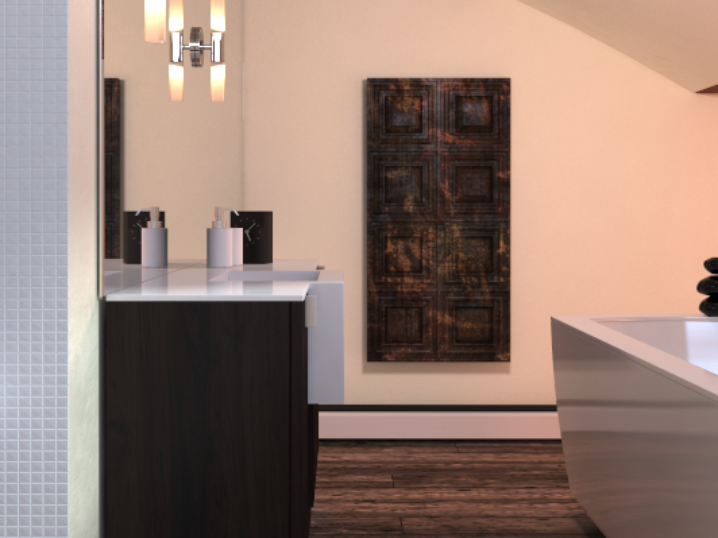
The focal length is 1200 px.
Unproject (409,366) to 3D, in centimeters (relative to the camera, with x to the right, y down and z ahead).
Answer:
(23, 44, 546)

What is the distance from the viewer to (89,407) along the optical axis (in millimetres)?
2137

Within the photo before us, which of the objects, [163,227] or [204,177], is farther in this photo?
[204,177]

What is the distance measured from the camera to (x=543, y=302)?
5454 millimetres

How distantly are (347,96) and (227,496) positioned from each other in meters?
3.39

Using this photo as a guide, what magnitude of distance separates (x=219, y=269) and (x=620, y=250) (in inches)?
105

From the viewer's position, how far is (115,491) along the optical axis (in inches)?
87.8

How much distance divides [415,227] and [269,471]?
3.21 meters

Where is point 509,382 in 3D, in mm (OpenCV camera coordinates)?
(683, 514, 5477)

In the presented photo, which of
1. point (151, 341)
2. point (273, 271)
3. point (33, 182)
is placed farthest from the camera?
point (273, 271)

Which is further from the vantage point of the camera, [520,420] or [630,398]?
[520,420]

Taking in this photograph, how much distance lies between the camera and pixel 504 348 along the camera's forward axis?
541 centimetres

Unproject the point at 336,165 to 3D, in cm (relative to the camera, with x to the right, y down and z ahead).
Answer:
(-10, -47, 541)

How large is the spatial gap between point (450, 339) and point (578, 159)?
1.00m

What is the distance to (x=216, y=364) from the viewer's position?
222 centimetres

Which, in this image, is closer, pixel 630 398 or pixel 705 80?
pixel 630 398

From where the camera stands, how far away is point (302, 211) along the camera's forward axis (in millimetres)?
5414

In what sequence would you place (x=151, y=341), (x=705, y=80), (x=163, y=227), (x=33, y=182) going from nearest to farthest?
(x=33, y=182) < (x=151, y=341) < (x=163, y=227) < (x=705, y=80)

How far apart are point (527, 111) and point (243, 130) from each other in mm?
1288

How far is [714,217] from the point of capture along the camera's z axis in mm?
5446

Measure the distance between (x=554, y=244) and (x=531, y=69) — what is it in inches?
31.6

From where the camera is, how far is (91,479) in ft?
7.09

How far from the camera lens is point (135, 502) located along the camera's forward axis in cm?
223
